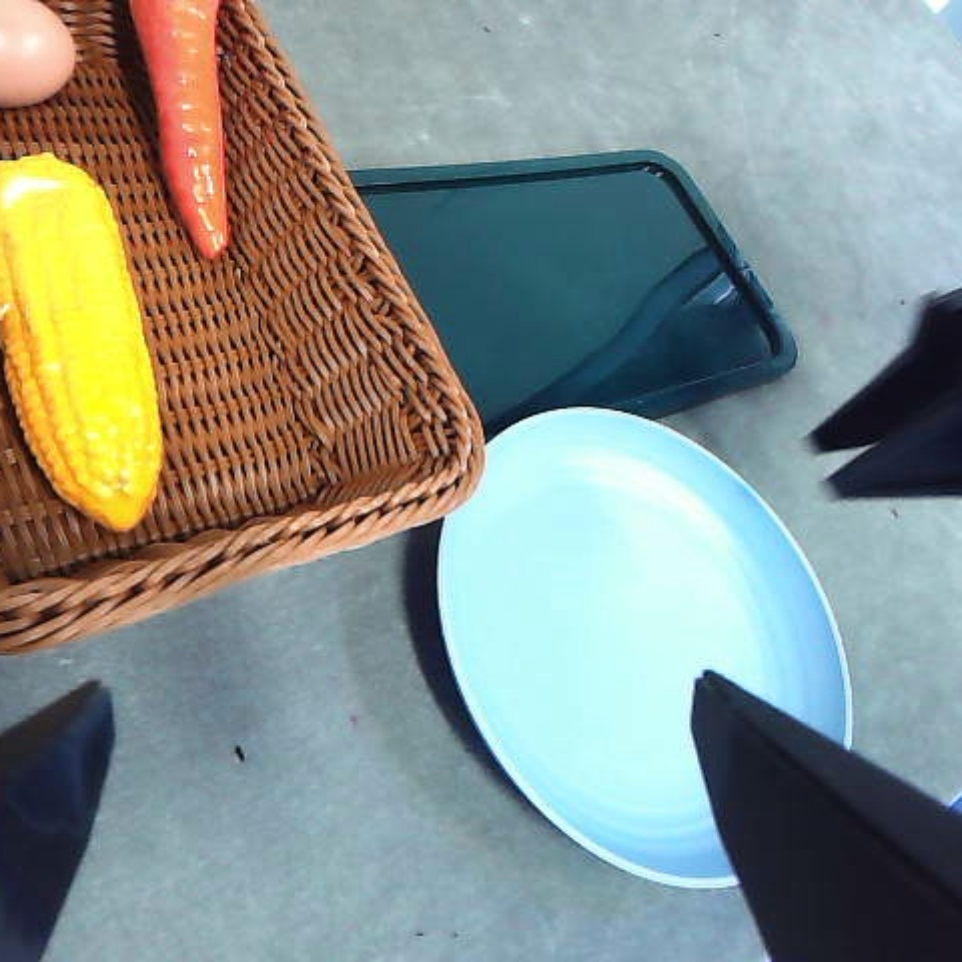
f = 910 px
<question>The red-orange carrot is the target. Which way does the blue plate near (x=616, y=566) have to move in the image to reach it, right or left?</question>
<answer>Left</answer>
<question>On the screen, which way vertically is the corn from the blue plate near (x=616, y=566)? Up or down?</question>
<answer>Up</answer>
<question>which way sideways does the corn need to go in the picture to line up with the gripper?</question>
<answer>Right</answer>
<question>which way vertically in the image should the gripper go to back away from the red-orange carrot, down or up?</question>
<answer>Down</answer>
